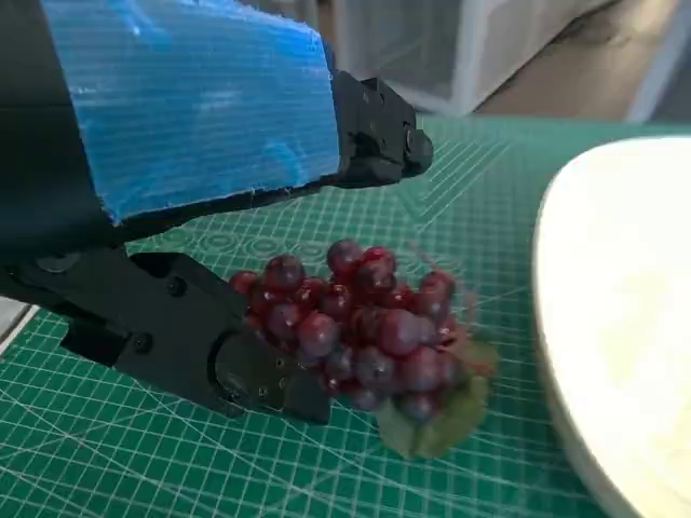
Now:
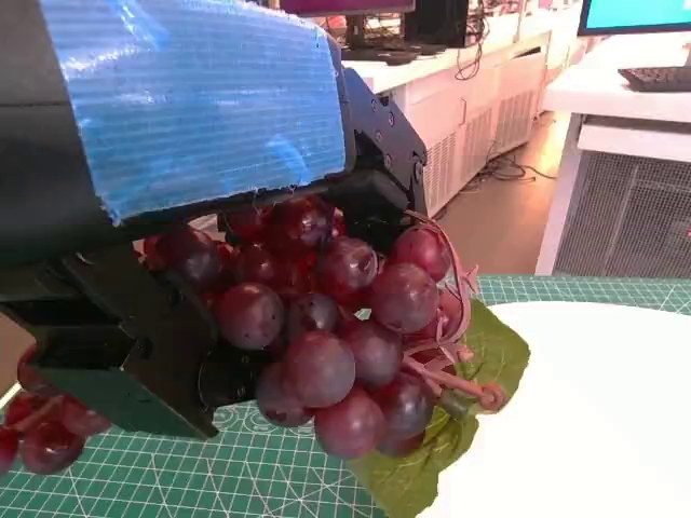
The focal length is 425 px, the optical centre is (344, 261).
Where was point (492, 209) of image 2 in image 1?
[568, 76]
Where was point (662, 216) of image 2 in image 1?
out of view
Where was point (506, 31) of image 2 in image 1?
out of view
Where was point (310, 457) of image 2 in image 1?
hidden
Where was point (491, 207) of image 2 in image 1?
[567, 73]
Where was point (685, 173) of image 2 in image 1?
out of view
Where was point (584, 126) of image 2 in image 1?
out of view
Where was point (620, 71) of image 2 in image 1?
out of view
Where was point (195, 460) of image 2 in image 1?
hidden
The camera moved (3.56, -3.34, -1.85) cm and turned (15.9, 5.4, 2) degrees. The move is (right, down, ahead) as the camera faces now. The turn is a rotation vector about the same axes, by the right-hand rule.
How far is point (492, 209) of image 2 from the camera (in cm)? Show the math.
Same point in image 1: (568, 76)
Lens distortion: small
With the camera's turn undone = (568, 76) rotated by (-15.9, -5.4, -2) degrees = (501, 203)
Disparity in x = 501 - 492 = 9 px, too small to triangulate
Estimated depth ≈ 181.6 cm
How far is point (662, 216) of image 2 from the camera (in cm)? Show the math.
Same point in image 1: out of view, so can't triangulate
Estimated depth ≈ 107.1 cm
